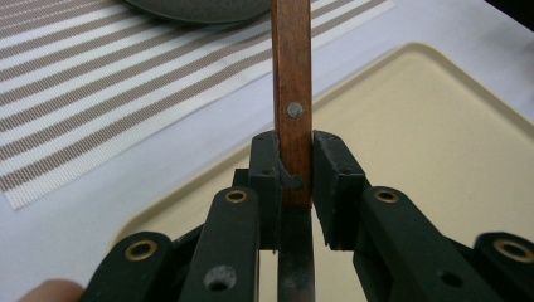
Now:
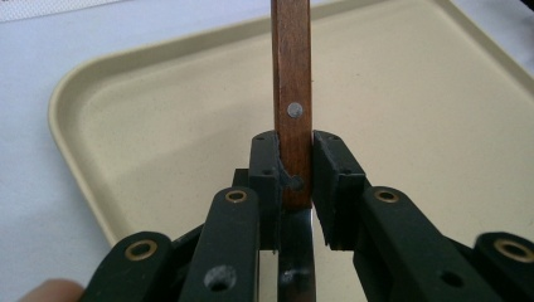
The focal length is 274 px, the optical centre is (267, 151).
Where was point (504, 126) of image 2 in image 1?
[505, 184]
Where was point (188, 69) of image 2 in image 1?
[202, 199]
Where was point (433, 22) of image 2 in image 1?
[426, 79]
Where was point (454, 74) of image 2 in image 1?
[449, 136]
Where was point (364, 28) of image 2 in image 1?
[357, 108]
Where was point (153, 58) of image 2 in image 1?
[173, 199]
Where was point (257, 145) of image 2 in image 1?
on the gripper
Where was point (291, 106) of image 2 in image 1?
moved
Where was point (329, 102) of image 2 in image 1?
hidden
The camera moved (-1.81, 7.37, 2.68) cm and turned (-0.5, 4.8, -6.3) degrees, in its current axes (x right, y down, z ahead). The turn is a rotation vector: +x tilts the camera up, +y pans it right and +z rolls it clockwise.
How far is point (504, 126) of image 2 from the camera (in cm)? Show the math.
Same point in image 1: (505, 184)
Lens distortion: small
Corrected for the turn = (505, 184) rotated by (0.5, -4.8, 6.3) degrees = (463, 203)
Parallax in y = 203 - 126 = 77 px
Pixels from centre = 203 - 151 = 52 px
Depth = (focal length * move down - pixels from centre * move ahead) / parallax = (274 * 7.37 - 52 * 2.68) / 77 = (2019.38 - 139.36) / 77 = 1880.02 / 77 = 24.4 cm
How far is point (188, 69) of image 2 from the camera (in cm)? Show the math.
Same point in image 1: (202, 199)
Lens distortion: small
Corrected for the turn = (202, 199) rotated by (0.5, -4.8, 6.3) degrees = (172, 189)
Parallax in y = 189 - 69 = 120 px
Pixels from centre = 189 - 151 = 38 px
Depth = (focal length * move down - pixels from centre * move ahead) / parallax = (274 * 7.37 - 38 * 2.68) / 120 = (2019.38 - 101.84) / 120 = 1917.54 / 120 = 16.0 cm
